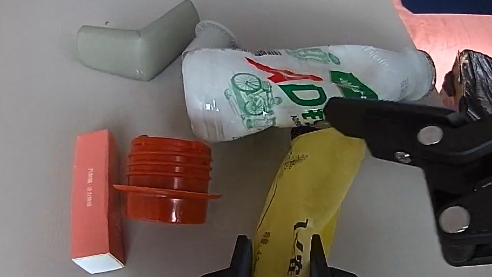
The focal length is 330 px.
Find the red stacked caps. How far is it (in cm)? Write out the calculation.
Location: (168, 181)
Edges: (164, 223), (171, 137)
Apparent size = sqrt((171 - 164)**2 + (223 - 137)**2) = 86 px
Real size ~ 3.3 cm
Depth = focal length * real size / apparent size = 330 * 3.3 / 86 = 12.7 cm
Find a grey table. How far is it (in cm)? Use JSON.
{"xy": [8, 131], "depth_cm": 16.3}
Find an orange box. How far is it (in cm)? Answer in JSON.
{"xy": [97, 201], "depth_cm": 12.7}
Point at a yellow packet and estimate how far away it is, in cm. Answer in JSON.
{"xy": [306, 218], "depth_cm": 12.9}
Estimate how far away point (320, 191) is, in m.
0.136
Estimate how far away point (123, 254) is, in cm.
13.5
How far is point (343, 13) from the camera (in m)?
0.263
